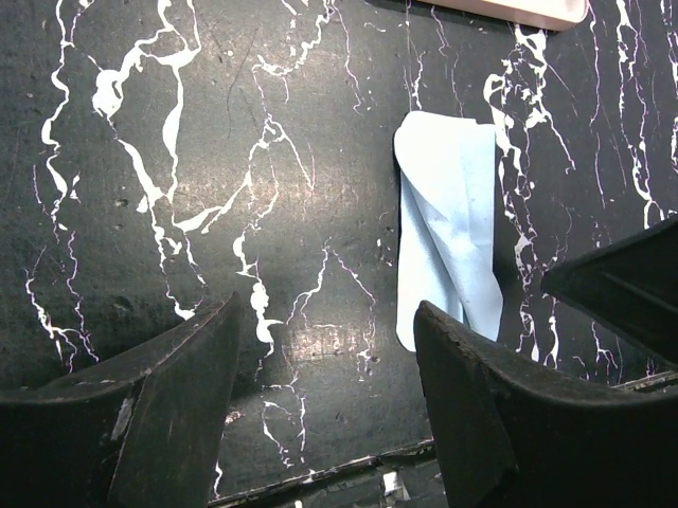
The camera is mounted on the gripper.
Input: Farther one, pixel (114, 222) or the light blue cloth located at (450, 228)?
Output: The light blue cloth located at (450, 228).
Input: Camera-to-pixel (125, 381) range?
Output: Roughly 75 millimetres.
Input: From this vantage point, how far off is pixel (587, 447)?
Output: Roughly 51 millimetres.
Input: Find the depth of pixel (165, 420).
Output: Roughly 83 millimetres.
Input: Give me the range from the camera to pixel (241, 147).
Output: Roughly 196 millimetres.
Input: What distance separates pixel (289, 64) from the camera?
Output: Roughly 207 millimetres.
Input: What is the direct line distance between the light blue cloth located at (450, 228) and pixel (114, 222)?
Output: Roughly 173 millimetres.
